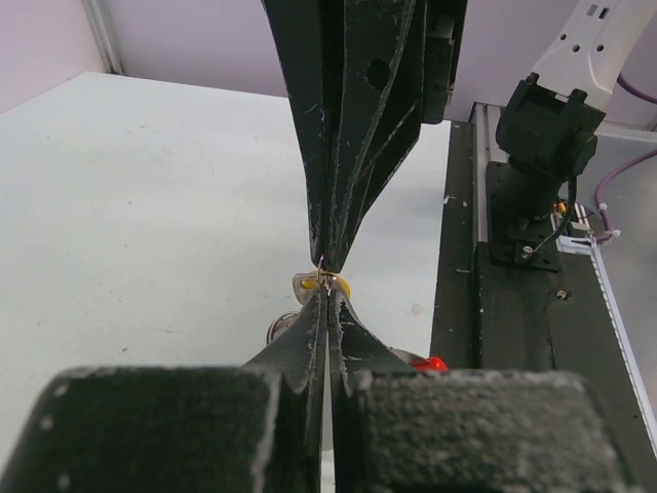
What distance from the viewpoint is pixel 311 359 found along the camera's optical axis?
0.274 ft

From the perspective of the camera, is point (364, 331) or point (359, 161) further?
point (359, 161)

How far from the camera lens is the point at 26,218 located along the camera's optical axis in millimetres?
449

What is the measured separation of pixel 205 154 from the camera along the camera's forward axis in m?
0.56

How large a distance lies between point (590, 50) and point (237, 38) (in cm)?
59.9

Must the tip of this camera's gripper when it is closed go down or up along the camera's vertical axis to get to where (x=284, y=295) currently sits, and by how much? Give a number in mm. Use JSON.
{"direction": "down", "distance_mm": 26}

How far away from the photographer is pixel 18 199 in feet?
1.55

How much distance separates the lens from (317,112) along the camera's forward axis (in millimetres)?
142

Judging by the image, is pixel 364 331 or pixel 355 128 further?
pixel 355 128

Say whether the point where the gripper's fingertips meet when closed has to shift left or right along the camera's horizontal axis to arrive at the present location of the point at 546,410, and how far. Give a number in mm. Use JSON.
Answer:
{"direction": "right", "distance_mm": 19}

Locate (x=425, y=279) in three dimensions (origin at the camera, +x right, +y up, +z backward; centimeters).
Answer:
(9.4, -3.0, -40.5)

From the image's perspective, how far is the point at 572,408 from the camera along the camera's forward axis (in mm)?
33

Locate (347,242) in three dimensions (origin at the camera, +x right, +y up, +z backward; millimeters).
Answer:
(7, 3, -171)

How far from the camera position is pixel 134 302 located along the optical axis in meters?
0.37

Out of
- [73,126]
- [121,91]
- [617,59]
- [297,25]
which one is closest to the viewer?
[297,25]

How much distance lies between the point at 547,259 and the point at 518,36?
0.42 m

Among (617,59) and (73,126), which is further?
(73,126)

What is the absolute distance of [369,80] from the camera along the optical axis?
131mm

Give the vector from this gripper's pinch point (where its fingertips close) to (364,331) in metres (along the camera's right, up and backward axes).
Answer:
(0.010, -0.003, 0.046)

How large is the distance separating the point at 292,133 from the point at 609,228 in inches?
17.35

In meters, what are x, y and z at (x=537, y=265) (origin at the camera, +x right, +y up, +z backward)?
(0.211, -0.016, -0.410)

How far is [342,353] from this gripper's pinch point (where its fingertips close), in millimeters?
62

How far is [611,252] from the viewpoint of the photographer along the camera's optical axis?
440mm

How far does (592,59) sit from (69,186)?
0.58 metres

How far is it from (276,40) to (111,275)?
13.38 inches

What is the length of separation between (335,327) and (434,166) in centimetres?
50.0

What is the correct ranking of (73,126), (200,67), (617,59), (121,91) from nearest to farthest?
(617,59), (73,126), (121,91), (200,67)
